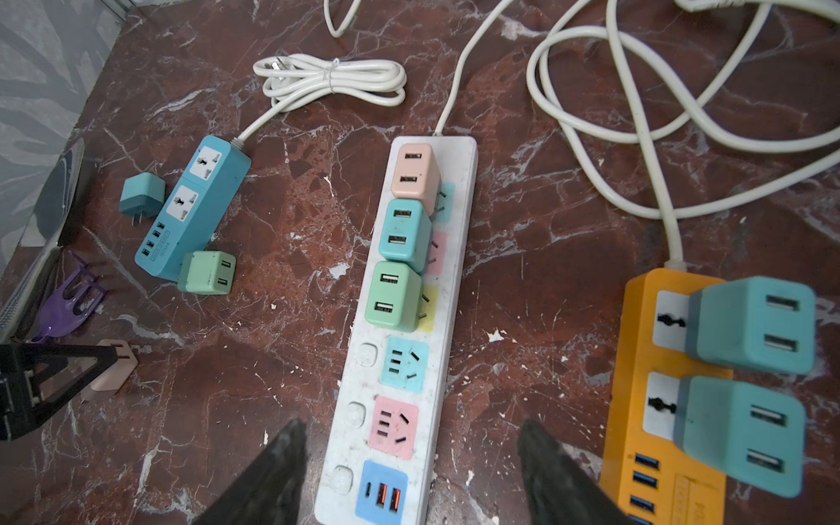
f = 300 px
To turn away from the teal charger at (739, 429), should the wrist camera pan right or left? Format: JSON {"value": "left"}
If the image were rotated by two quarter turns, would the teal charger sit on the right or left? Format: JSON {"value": "left"}
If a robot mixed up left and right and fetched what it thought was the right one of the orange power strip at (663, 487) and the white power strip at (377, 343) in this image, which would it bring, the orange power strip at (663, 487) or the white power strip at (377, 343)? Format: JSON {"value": "the white power strip"}
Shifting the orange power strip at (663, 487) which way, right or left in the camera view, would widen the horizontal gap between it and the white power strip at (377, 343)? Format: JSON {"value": "right"}
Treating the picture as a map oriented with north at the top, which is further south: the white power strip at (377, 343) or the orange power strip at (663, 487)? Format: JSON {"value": "the orange power strip"}
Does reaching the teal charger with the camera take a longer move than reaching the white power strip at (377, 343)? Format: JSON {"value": "no"}
